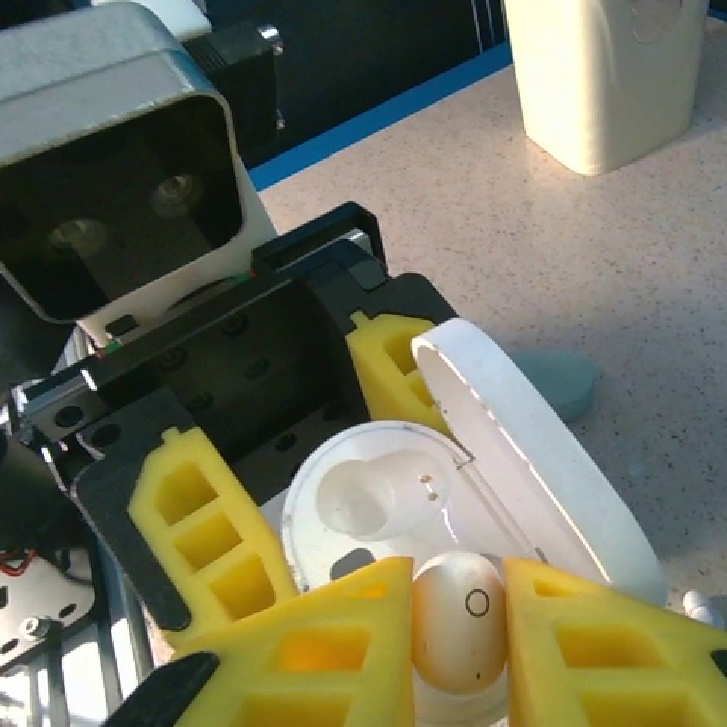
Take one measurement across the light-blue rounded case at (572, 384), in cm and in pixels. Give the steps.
Physical span: about 4.6 cm
Opposite edges: (542, 348), (590, 406)
Apparent span = sqrt((590 - 542)^2 + (406 - 348)^2) = 75 px
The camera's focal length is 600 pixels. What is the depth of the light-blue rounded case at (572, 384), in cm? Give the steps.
Depth = focal length * physical span / apparent span = 600 * 4.6 / 75 = 36.8 cm
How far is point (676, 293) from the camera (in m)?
0.409
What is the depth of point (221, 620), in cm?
10.7
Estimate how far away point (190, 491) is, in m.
0.121
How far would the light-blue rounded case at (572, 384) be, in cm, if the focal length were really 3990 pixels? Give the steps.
Depth = focal length * physical span / apparent span = 3990 * 4.6 / 75 = 244.7 cm
